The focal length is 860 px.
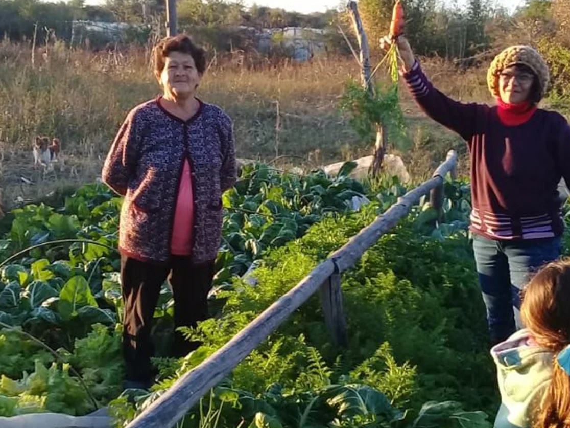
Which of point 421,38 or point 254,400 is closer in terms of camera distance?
point 254,400

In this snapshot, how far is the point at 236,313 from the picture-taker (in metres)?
3.89

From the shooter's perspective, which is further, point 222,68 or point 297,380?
point 222,68

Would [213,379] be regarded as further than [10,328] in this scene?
No

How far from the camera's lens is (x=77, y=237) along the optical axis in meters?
6.75

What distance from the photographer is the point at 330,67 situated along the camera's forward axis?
65.4 ft

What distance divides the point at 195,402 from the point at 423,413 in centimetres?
95

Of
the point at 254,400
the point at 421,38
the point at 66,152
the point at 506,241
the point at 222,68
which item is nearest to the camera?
the point at 254,400

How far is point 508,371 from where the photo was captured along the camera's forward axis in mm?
2717

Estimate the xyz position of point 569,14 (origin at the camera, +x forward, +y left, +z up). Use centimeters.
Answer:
(1997, -672, 472)

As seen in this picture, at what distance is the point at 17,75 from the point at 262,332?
11.6 m

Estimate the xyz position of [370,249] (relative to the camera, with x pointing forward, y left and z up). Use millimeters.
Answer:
(4883, -490, -205)

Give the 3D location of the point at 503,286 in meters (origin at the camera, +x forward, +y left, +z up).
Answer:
(3.89, -1.00, -0.33)

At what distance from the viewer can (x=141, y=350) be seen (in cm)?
424

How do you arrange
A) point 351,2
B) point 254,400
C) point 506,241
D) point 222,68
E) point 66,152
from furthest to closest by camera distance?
point 222,68 > point 66,152 > point 351,2 > point 506,241 > point 254,400

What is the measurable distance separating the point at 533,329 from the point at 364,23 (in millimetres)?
21592

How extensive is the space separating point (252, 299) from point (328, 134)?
11477mm

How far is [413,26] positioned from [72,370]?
2122 cm

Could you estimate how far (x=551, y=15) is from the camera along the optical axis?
70.9 ft

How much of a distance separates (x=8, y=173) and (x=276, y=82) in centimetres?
853

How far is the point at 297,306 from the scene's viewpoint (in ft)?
11.2

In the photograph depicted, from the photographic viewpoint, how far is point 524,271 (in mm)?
3631

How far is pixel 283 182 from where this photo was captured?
8.12 m
